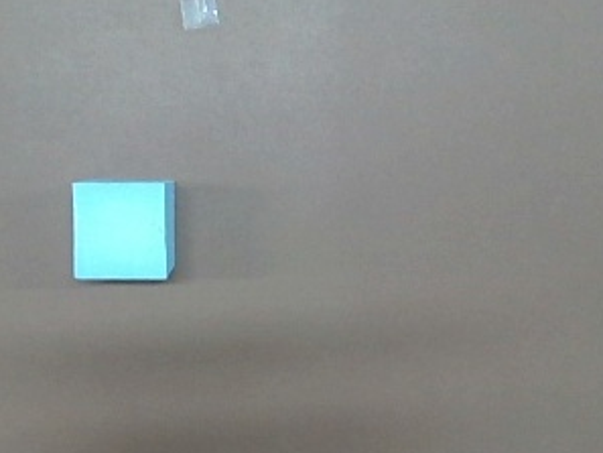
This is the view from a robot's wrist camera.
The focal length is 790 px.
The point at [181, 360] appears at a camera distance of 547 mm.
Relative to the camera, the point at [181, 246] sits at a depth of 540 mm.
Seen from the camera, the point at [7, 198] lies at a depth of 526 mm.
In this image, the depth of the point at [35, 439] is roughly 544 mm.
